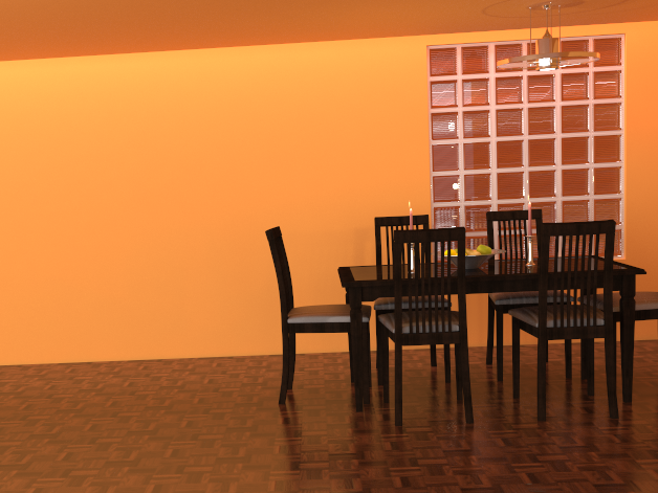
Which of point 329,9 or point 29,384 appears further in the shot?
point 29,384

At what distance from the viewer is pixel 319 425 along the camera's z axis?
12.6ft

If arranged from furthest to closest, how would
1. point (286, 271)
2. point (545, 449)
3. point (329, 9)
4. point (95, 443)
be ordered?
point (286, 271)
point (329, 9)
point (95, 443)
point (545, 449)

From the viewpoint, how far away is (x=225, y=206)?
17.6 ft

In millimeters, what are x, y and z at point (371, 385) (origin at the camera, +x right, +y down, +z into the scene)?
(205, 676, 4500)

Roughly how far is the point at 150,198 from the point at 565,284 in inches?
97.1

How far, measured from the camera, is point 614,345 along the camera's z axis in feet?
13.7

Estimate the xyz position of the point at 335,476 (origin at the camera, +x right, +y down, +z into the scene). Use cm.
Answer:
(2, 79, 317)

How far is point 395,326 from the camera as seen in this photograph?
12.4 ft

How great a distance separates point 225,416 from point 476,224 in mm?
2069

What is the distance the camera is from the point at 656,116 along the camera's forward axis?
5359mm

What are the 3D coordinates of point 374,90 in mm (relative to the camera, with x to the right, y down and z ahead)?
(251, -873, 5321)

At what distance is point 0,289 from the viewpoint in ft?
17.6

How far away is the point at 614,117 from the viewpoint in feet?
17.6

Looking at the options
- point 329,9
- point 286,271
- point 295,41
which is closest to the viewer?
point 329,9

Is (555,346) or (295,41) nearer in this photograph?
(295,41)

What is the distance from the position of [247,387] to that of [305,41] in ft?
5.88

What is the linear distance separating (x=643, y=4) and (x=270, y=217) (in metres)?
2.20

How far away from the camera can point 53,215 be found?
534 cm

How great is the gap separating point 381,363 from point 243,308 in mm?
1173

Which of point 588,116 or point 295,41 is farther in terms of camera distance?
point 588,116

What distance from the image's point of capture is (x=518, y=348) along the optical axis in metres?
4.17

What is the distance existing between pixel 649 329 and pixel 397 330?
89.6 inches
